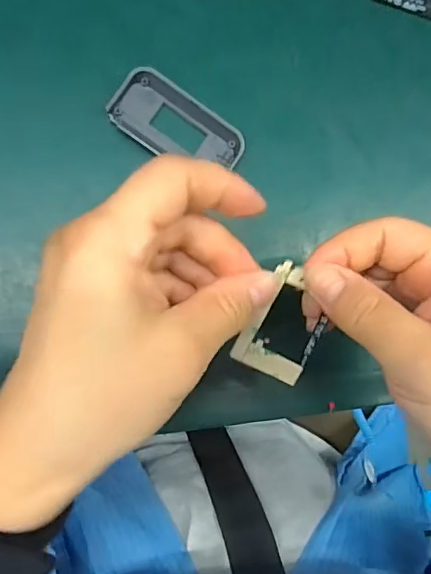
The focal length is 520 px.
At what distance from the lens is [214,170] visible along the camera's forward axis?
0.194 meters

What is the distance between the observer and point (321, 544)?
32.7 cm

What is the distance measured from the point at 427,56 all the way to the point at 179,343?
267 mm

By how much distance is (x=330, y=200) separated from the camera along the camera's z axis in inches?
12.39

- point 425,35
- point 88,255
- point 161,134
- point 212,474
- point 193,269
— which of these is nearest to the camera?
point 88,255

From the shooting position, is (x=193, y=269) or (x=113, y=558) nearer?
(x=193, y=269)

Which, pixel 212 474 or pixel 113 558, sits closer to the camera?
pixel 113 558

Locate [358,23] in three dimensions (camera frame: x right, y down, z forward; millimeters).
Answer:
(88, -161, 324)

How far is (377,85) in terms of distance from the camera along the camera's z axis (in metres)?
0.324

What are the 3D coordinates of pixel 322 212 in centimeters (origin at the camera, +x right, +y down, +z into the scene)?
(6.5, -4.5, 31.4)

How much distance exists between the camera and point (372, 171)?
32.0 centimetres

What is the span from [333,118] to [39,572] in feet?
0.926

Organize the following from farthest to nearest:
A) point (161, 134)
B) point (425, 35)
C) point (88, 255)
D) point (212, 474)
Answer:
point (212, 474) > point (425, 35) > point (161, 134) > point (88, 255)

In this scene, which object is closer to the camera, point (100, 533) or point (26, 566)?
point (26, 566)

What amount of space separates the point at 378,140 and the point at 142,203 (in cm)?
20.0

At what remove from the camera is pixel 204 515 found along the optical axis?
334 mm

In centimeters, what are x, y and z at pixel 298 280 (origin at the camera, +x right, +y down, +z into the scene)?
(3.6, -0.3, 22.5)

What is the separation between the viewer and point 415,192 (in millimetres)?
323

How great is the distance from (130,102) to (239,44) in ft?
0.250

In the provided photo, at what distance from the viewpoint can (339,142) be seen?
31.8 cm

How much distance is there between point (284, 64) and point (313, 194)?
80mm

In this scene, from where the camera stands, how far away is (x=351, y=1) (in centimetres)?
32.4

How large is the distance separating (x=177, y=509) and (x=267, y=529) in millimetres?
62
